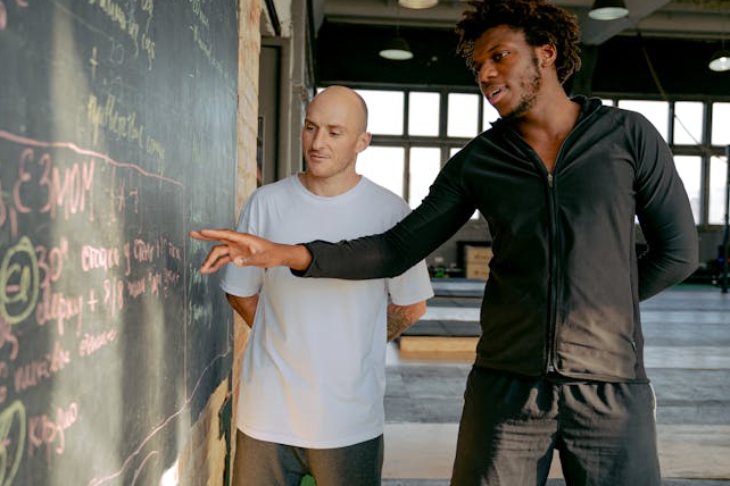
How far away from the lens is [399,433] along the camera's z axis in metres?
3.95

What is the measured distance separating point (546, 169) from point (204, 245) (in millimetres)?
879

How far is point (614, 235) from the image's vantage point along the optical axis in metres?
1.51

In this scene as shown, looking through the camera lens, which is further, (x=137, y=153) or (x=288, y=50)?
(x=288, y=50)

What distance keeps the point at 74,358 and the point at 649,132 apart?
1252 mm

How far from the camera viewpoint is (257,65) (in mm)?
2947

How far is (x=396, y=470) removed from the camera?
340 cm

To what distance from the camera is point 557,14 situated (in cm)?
166

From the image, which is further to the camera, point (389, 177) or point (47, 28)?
point (389, 177)

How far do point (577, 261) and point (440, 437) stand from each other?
2.61 meters

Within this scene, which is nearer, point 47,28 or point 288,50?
point 47,28

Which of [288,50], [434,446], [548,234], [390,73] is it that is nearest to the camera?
[548,234]

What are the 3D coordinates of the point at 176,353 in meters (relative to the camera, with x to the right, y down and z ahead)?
(-0.41, 0.24, 1.50)

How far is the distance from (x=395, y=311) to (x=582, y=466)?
717 mm

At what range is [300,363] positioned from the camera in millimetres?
1653

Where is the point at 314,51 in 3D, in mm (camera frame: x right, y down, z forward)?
(-854, -3227, 11723)

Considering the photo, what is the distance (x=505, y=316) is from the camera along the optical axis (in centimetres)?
157

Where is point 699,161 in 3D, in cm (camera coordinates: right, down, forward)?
(674, -164, 1423)

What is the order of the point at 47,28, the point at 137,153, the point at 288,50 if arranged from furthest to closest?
the point at 288,50
the point at 137,153
the point at 47,28

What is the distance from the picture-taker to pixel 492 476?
4.96 feet

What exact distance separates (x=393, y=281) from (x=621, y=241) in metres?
0.60

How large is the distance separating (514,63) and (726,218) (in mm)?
11795

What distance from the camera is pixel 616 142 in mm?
1527
